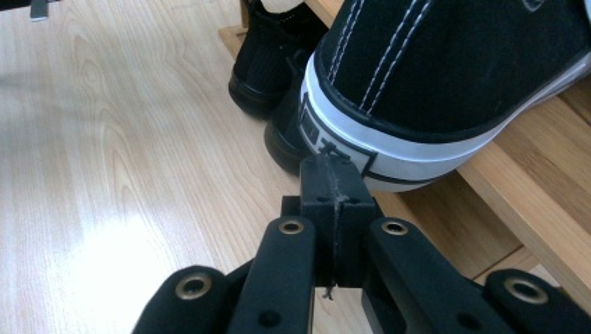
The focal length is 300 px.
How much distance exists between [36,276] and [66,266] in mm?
23

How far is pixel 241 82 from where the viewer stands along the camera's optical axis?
1.095 feet

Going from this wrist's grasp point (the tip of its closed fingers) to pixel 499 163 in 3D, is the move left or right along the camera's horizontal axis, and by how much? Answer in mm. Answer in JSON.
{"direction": "right", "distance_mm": 85}

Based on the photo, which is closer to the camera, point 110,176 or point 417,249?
point 417,249

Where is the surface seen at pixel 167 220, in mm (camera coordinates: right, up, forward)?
(-128, -55, 305)

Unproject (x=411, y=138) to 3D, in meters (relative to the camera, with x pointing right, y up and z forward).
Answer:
(0.048, 0.012, 0.125)

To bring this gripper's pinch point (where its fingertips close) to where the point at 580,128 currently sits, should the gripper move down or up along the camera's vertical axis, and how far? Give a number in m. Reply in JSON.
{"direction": "up", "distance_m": 0.026}

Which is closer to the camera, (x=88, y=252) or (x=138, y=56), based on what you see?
(x=88, y=252)

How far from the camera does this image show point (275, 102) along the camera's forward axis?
33.9 cm

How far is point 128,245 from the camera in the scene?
289 millimetres

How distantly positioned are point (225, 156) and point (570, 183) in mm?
296

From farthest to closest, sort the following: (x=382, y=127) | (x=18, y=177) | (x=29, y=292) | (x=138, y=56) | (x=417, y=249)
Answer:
(x=138, y=56) → (x=18, y=177) → (x=29, y=292) → (x=382, y=127) → (x=417, y=249)

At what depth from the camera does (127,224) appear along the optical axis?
0.983 ft

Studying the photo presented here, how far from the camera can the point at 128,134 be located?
35.4cm

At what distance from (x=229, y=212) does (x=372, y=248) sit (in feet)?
0.85

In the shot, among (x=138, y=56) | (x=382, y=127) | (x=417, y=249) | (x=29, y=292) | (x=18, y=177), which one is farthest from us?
(x=138, y=56)

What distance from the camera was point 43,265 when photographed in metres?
0.28

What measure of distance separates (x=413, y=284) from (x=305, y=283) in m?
0.02

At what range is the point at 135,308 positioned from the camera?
262 mm

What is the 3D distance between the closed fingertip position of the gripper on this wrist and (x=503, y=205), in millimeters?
83

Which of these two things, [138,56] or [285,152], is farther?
[138,56]

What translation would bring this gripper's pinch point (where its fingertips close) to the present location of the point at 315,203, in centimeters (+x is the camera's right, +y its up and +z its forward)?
(-0.3, -0.3, -3.1)

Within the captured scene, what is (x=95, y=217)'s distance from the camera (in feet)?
0.99

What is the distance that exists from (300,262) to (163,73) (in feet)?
1.36

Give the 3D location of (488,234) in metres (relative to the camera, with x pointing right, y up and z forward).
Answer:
(0.205, -0.072, 0.319)

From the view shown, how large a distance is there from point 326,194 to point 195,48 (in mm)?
425

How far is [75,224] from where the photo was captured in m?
0.30
